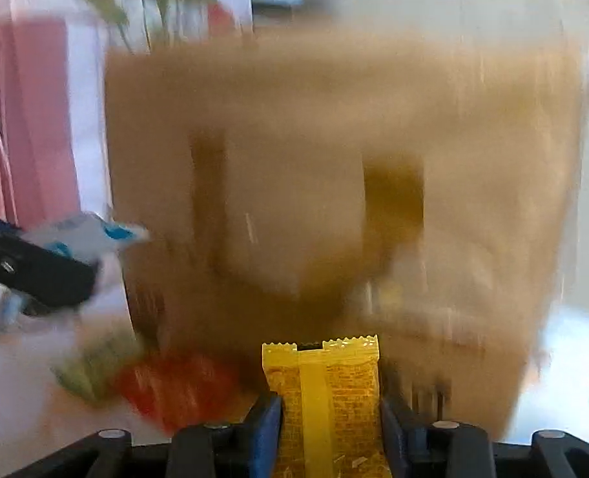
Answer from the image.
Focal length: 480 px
From the camera's point of view, which is nearer: point column 284, row 354 or point column 46, row 287? Return JSON. -> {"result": "point column 284, row 354"}
How long would a straight line from point column 46, row 287 to point column 200, row 155 be? Answer in mm. Return JSON. -> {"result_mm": 112}
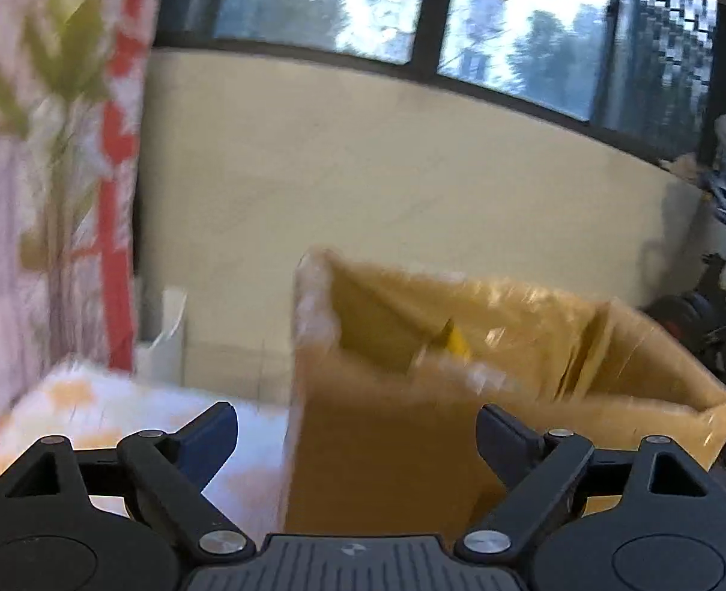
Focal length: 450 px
From the camera's point of view, which is nearer: point column 533, row 93 or point column 375, row 330? Return JSON. -> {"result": "point column 375, row 330"}
How long would a straight line from point column 533, row 93 to point column 514, row 85 be? Answer in mm. Return JSON. -> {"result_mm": 86}
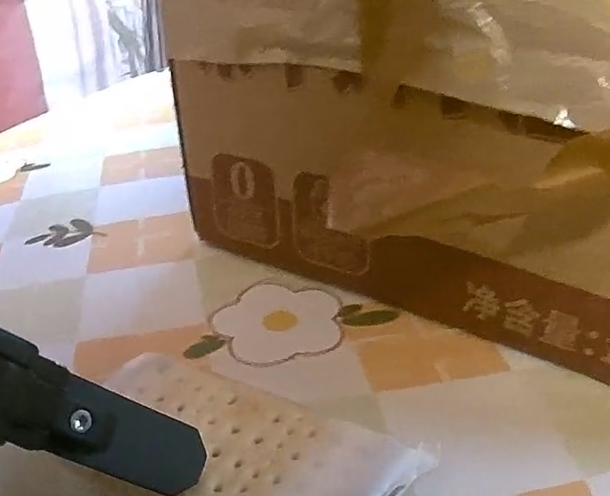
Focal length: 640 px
From the camera's point of view, which is nearer: point column 415, row 345 or point column 47, row 412? Return JSON. -> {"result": "point column 47, row 412"}
How long would a straight line from point column 3, row 47 to point column 116, row 256 be? Answer in mm. Return JSON. -> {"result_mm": 367}
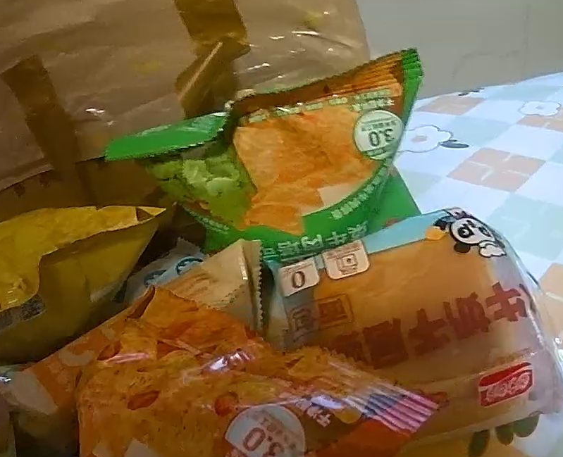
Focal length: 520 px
From the camera's point of view, which is nearer: point column 260, row 273 or point column 335, row 304? Return JSON. -> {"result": "point column 335, row 304"}
How long would a straight line from point column 456, row 291 to point column 260, row 273 be? Answer in mm. Return JSON. -> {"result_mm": 83}
